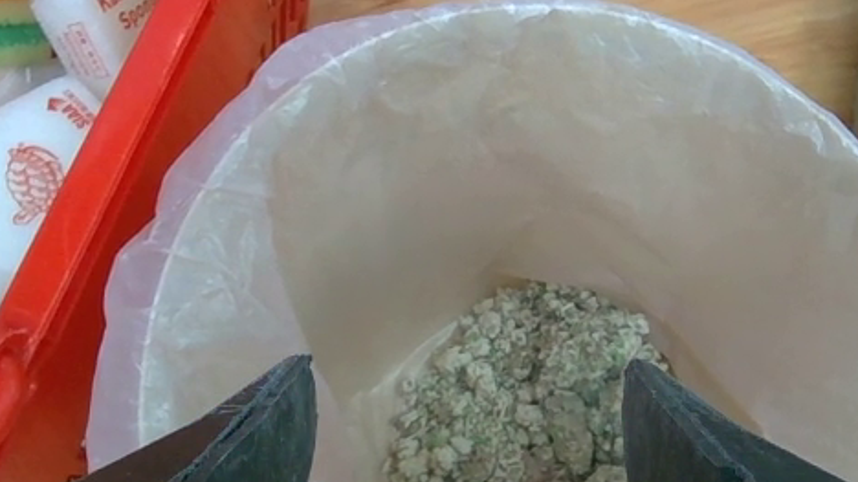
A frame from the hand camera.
### From the camera's view, if the gripper moved a little rightward, would the space between it and the printed roll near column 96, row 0 get larger or smaller?
Larger.

### As the camera sees it, are both 'the gripper isn't right of the printed roll' and 'the printed roll isn't left of the gripper' true?
No.

